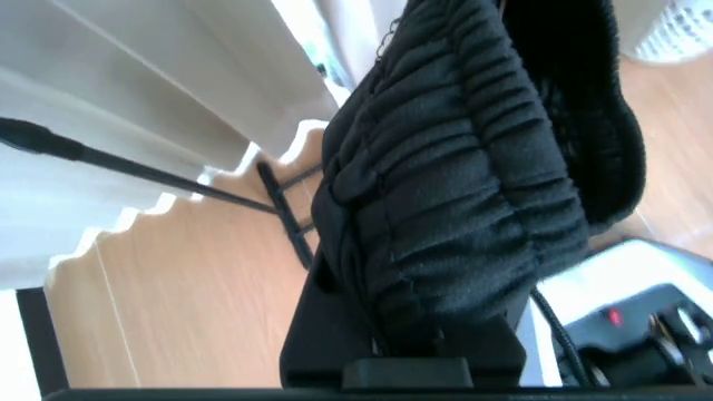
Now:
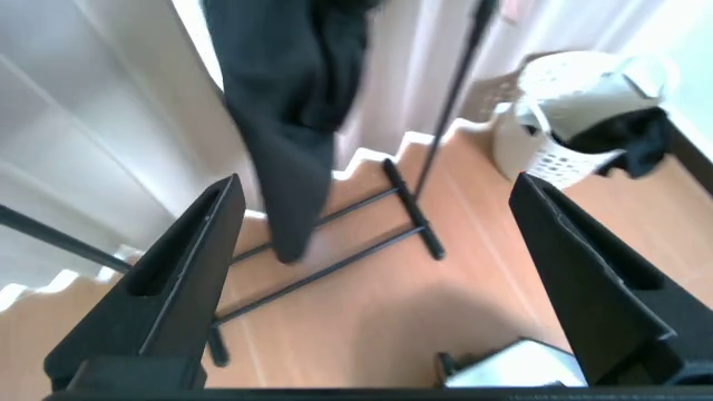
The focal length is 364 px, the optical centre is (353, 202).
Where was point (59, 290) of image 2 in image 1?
[165, 210]
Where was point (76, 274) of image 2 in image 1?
[174, 196]
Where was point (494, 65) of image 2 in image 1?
out of view
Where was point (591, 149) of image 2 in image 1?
out of view
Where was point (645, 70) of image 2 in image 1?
out of view
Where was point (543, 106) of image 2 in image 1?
out of view
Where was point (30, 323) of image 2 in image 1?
[150, 239]
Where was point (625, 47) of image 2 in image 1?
out of view
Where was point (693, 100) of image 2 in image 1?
out of view
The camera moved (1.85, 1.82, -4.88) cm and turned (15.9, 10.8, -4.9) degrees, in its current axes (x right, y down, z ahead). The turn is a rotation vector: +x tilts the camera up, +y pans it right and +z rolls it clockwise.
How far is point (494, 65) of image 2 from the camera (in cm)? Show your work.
Match in image 1: out of view, so can't triangulate
Depth ≈ 113.8 cm
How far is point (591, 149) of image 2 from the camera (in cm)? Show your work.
Match in image 1: out of view, so can't triangulate
Depth ≈ 113.4 cm
